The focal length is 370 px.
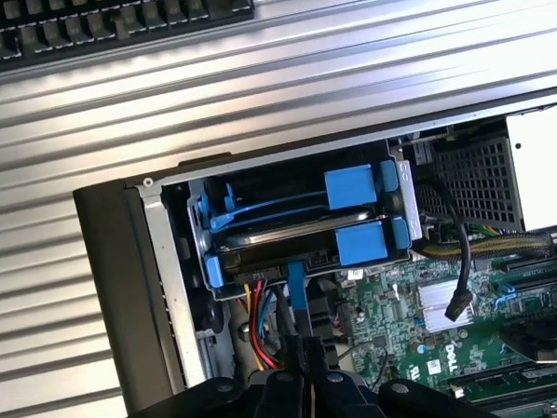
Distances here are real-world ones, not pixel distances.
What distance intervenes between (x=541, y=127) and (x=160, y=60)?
1.030ft

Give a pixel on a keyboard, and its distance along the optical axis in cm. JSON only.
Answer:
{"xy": [106, 14], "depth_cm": 31.8}

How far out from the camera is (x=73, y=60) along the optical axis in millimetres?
346

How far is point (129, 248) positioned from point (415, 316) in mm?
276

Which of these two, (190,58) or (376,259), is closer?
(376,259)

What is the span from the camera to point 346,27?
356 mm

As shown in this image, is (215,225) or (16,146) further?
(16,146)

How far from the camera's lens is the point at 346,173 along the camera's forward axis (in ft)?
0.660

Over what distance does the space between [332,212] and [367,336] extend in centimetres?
18.6

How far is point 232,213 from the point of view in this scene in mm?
213

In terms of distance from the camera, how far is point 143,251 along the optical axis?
0.187m

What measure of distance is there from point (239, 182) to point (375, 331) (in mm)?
206

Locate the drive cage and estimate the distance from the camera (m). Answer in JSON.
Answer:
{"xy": [402, 207], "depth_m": 0.205}

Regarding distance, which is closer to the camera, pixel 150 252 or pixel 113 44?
pixel 150 252

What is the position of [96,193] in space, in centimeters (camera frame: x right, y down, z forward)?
(-9.2, -0.8, 18.4)

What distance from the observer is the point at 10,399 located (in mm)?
363

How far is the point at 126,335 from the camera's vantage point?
7.42 inches

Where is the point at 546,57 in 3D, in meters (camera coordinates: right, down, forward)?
(0.265, -0.151, 0.365)

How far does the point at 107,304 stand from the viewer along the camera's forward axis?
188mm
